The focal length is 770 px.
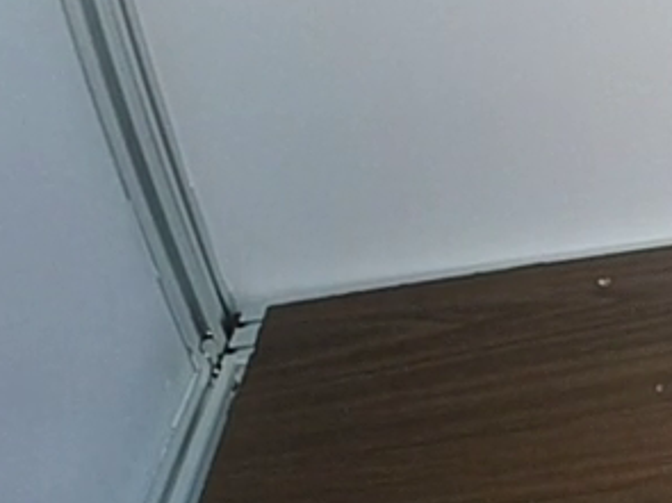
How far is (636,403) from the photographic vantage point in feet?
1.01

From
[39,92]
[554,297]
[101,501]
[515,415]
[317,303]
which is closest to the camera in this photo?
[515,415]

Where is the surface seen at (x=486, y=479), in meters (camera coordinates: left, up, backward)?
(-0.060, -0.092, -0.295)

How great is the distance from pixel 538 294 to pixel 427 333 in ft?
0.22

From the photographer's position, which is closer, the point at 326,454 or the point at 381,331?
the point at 326,454

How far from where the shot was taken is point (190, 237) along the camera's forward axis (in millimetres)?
481

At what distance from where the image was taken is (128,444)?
39.1cm

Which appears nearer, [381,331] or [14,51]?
[14,51]

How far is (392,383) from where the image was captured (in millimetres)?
370

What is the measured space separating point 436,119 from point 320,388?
0.17 metres

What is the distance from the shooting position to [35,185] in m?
0.36

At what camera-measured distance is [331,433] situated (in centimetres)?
34.8

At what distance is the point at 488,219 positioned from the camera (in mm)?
456

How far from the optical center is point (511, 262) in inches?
17.67

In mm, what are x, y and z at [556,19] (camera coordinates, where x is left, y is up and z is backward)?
(-118, 130, -399)

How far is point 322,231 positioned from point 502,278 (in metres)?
0.12

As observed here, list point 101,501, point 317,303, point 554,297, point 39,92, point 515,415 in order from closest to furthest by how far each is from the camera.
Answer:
point 515,415, point 101,501, point 39,92, point 554,297, point 317,303

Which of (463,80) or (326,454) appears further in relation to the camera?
(463,80)

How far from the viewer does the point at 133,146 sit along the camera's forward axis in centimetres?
45.1

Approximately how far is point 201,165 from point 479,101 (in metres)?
0.17

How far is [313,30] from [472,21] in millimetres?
90

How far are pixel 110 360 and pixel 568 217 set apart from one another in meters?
0.28

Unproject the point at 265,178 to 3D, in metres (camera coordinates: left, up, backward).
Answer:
(0.044, 0.045, -0.470)
